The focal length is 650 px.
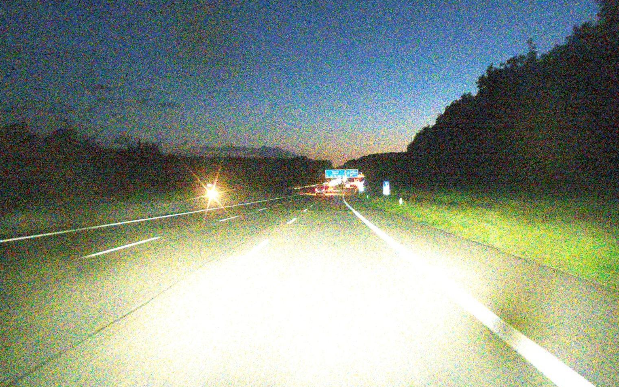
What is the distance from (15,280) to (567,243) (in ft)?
38.2

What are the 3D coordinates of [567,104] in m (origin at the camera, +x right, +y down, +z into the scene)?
(20.08, -6.61, 50.02)

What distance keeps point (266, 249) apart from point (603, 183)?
38.6 ft

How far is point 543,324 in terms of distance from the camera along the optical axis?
7837mm

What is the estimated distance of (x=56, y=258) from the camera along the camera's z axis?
14.7 meters

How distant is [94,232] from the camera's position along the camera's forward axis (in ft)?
77.7

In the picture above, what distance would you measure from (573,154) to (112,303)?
2869 centimetres

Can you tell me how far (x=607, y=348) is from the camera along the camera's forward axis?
21.7ft

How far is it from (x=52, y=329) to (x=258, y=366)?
277cm

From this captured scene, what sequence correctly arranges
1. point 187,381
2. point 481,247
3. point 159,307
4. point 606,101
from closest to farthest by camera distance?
point 187,381 < point 159,307 < point 481,247 < point 606,101

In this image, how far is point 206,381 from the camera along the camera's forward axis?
213 inches

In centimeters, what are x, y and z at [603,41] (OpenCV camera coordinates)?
(2020, -999, 4406)

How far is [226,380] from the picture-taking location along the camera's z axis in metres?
5.48

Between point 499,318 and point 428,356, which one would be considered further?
point 499,318

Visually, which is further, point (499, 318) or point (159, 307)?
point (159, 307)

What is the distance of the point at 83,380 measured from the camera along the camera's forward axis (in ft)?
17.6

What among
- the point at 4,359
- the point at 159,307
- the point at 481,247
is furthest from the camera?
the point at 481,247

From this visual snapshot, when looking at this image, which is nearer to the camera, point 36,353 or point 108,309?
point 36,353

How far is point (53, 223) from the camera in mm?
24638

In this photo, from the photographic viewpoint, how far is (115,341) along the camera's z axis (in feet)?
22.4

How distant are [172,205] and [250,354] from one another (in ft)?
125

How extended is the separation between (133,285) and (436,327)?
5.34 m

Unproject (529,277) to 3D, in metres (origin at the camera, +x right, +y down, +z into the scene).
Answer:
(4.21, 1.53, 12.33)
